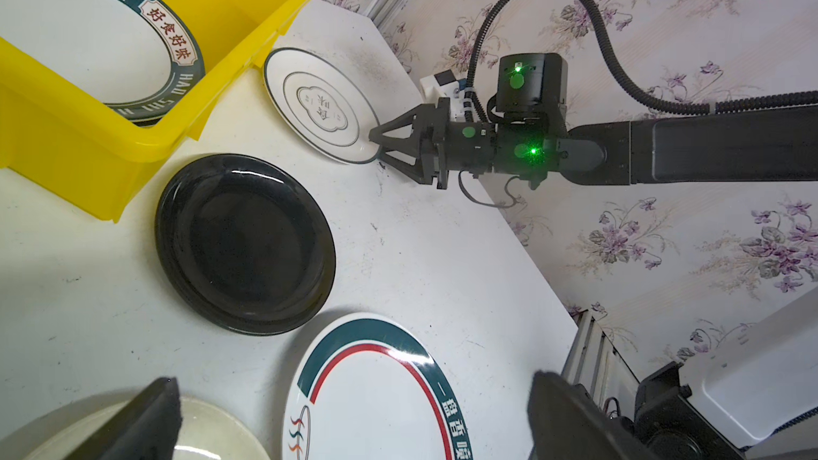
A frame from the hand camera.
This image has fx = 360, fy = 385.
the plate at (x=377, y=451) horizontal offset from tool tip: Right 1.7 cm
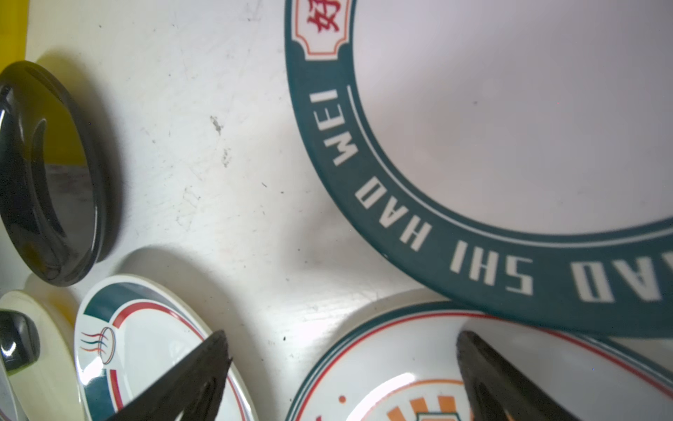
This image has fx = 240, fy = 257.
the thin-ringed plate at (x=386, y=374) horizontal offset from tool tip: Right 2.3 cm
